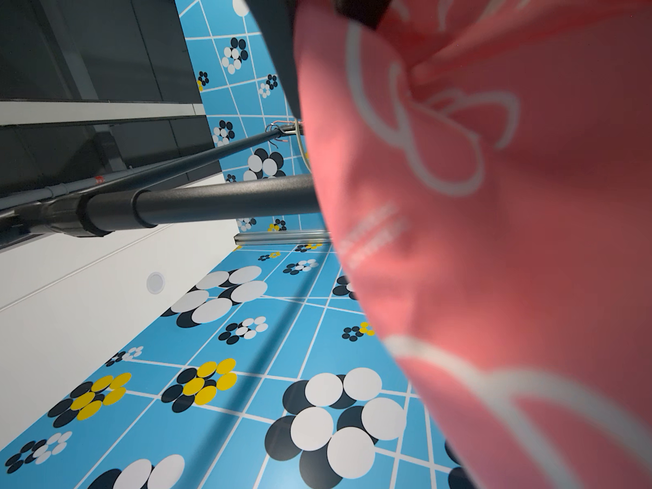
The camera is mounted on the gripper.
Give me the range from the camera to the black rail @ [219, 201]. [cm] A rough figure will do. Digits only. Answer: 17
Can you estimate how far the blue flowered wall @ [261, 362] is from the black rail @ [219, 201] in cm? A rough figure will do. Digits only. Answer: 35
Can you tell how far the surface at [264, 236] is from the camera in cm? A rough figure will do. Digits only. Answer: 93
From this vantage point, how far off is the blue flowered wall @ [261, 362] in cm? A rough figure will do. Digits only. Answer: 45
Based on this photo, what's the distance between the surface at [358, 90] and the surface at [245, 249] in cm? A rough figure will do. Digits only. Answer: 89
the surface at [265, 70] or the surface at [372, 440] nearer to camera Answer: surface at [372, 440]
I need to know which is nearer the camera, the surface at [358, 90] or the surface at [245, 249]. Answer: surface at [358, 90]
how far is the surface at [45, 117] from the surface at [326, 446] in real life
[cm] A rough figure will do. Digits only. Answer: 182
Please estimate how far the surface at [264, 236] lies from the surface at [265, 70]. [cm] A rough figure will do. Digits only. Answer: 45
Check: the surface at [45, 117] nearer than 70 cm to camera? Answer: No.
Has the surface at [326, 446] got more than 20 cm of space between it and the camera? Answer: Yes.
